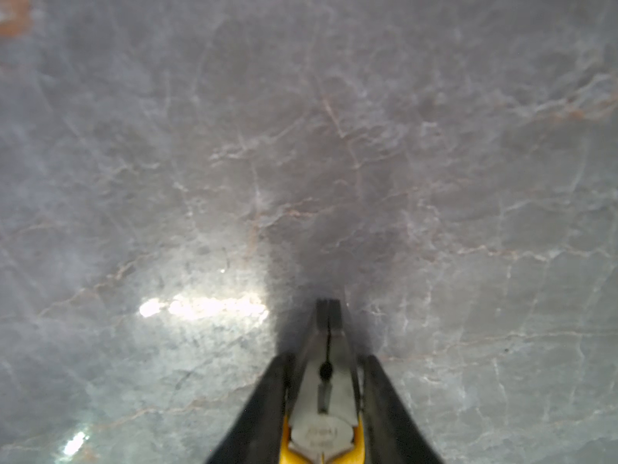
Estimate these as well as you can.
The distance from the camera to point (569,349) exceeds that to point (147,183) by 2.1 cm.
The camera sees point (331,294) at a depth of 8.4 cm.
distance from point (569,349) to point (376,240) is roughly 8.8 cm
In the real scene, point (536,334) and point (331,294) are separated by 7.6 cm, point to point.
